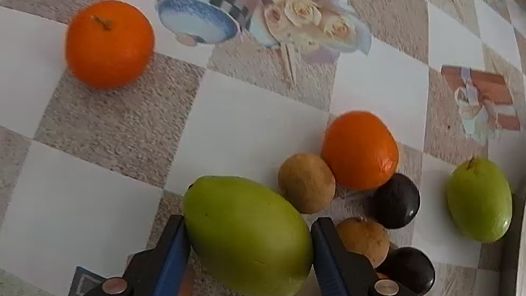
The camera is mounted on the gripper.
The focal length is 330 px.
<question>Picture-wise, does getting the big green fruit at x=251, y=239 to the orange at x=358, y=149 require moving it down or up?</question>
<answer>up</answer>
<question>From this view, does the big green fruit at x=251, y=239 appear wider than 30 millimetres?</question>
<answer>yes</answer>
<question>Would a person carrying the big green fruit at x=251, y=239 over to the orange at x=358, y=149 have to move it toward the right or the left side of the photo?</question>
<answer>right</answer>
